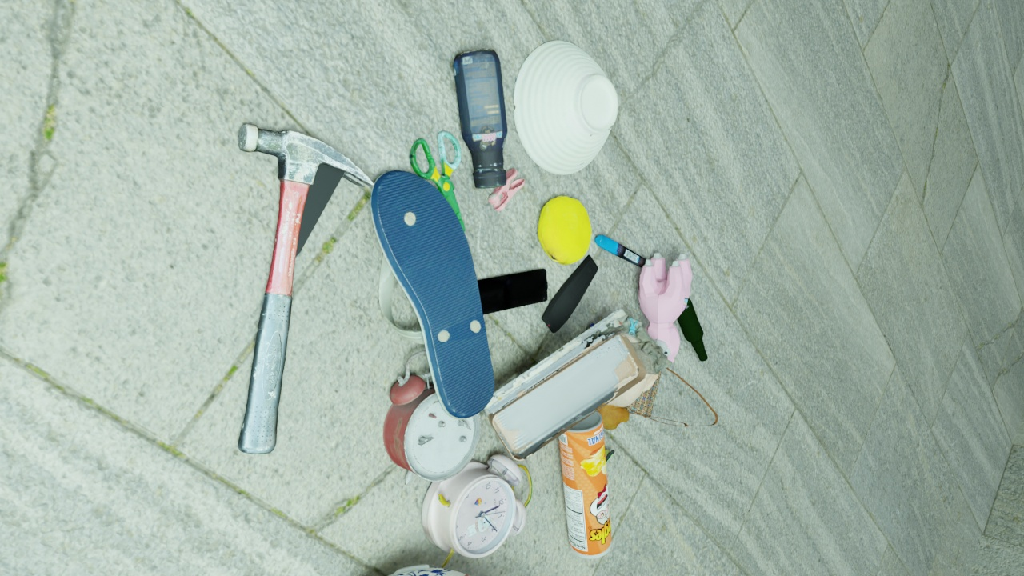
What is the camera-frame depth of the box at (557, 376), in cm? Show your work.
Opposite edges: (489, 418), (635, 326)
Real span across the view ≈ 22.0 cm
Span in pixels = √((635 − 489)² + (418 − 326)²) = 173 px
Focal length ≈ 730 px
Distance = focal length × real span / span in pixels = 730 × 22.0 / 173 = 92.8 cm
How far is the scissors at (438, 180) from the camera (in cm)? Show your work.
Opposite edges: (458, 142), (462, 229)
Real span across the view ≈ 10.4 cm
Span in pixels = √((462 − 458)² + (229 − 142)²) = 87 px
Distance = focal length × real span / span in pixels = 730 × 10.4 / 87 = 87.3 cm
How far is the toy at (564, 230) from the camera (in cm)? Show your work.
Opposite edges: (563, 195), (563, 265)
Real span across the view ≈ 9.4 cm
Span in pixels = 265 − 195 = 70 px
Distance = focal length × real span / span in pixels = 730 × 9.4 / 70 = 98.0 cm
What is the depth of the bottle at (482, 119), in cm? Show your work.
Opposite edges: (475, 50), (492, 188)
Real span across the view ≈ 16.6 cm
Span in pixels = √((492 − 475)² + (188 − 50)²) = 139 px
Distance = focal length × real span / span in pixels = 730 × 16.6 / 139 = 87.2 cm
